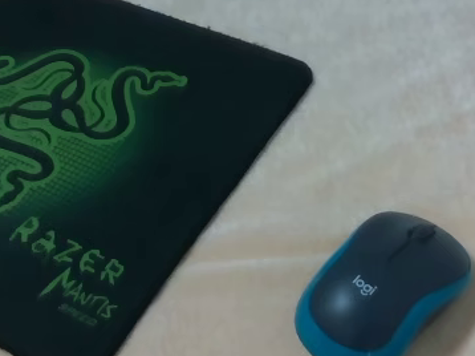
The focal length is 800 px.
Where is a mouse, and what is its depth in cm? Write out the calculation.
Pixel: (386, 295)
Opposite edges: (335, 252), (420, 331)
Size in pixels = √((420 − 335)² + (331 − 252)²) = 116 px
True size ≈ 5.3 cm
Distance from the camera = focal length × true size / size in pixels = 800 × 5.3 / 116 = 36.6 cm
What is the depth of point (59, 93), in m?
0.53
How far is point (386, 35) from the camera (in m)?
0.54
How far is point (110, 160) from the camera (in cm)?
48.7
